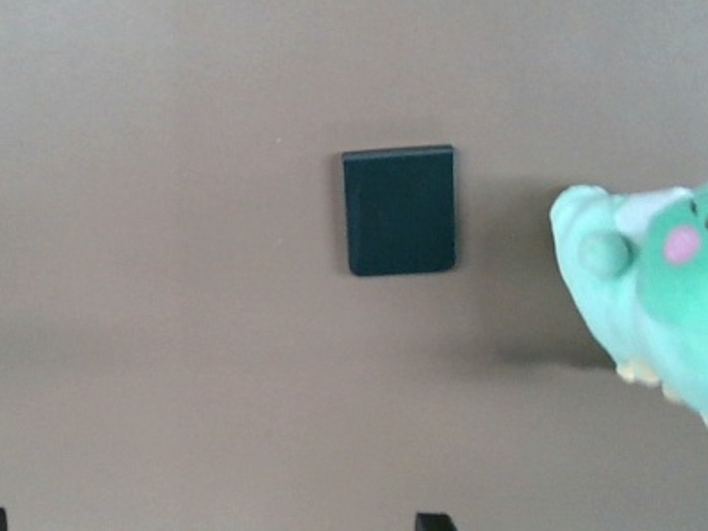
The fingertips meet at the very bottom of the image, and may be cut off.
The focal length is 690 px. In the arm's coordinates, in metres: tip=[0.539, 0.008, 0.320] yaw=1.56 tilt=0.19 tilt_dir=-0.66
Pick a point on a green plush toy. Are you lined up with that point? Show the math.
Green plush toy: pixel (705, 293)
Spot straight below the gripper: (296, 242)
Gap right in the image ≈ 0.190 m
Gap up in the image ≈ 0.014 m (as if seen from straight overhead; perspective puts the point's pixel below the landing spot)
Image right, in the arm's axes = (cos(yaw), sin(yaw)) = (cos(1.56), sin(1.56)) = (0.011, 1.000)
Image up, in the arm's axes = (-sin(yaw), cos(yaw)) = (-1.000, 0.011)
Move = gap right · image right + gap up · image up = 0.190 · (0.011, 1.000) + 0.014 · (-1.000, 0.011) = (-0.012, 0.190) m
Goal = tip + move = (0.539, 0.008) + (-0.012, 0.190) = (0.527, 0.198) m
Distance to move = √((-0.012)² + 0.190²) = 0.190 m
Lined up (within 0.02 m)? 0.190 ≥ 0.02, so no
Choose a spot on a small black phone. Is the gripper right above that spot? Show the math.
Small black phone: pixel (402, 211)
Spot straight below the gripper: (296, 242)
Gap right in the image ≈ 0.071 m
Gap up in the image ≈ 0.024 m
Image right, in the arm's axes = (cos(yaw), sin(yaw)) = (cos(1.56), sin(1.56)) = (0.011, 1.000)
Image up, in the arm's axes = (-sin(yaw), cos(yaw)) = (-1.000, 0.011)
Move = gap right · image right + gap up · image up = 0.071 · (0.011, 1.000) + 0.024 · (-1.000, 0.011) = (-0.023, 0.071) m
Goal = tip + move = (0.539, 0.008) + (-0.023, 0.071) = (0.516, 0.079) m
Distance to move = √((-0.023)² + 0.071²) = 0.075 m
Lined up (within 0.02 m)? 0.075 ≥ 0.02, so no
